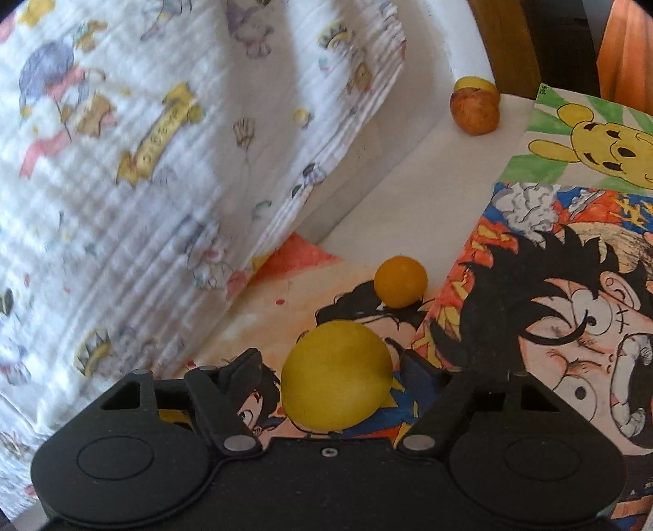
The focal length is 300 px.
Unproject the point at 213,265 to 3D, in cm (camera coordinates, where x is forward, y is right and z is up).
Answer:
(19.6, -7.9, 1.1)

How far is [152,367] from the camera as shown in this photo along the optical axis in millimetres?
181

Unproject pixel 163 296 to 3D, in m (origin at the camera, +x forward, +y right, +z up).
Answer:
(0.175, -0.107, -0.010)

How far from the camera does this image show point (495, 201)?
0.218 m

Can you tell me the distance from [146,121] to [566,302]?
26.6 cm

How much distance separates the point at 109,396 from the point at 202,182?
5.56 inches

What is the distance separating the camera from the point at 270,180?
0.215 metres

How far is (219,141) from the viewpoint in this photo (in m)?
0.168

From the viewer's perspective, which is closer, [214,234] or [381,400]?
[381,400]

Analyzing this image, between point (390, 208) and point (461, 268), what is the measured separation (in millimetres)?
109

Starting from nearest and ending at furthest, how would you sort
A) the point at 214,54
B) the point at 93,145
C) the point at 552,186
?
1. the point at 93,145
2. the point at 214,54
3. the point at 552,186

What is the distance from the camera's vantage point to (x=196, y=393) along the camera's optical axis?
0.075 metres

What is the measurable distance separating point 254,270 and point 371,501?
205 millimetres

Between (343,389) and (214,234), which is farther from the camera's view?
(214,234)

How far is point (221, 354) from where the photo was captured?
9.13 inches

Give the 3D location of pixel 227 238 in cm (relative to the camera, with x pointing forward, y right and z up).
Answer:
(19.7, -7.0, 2.9)

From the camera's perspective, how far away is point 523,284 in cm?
16.2

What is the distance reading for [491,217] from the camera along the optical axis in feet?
0.687

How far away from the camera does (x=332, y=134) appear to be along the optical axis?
9.08 inches

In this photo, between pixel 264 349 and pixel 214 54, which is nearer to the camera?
pixel 214 54

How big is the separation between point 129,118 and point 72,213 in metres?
0.063

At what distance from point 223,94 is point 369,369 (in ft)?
0.598

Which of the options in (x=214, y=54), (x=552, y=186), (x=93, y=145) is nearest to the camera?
(x=93, y=145)
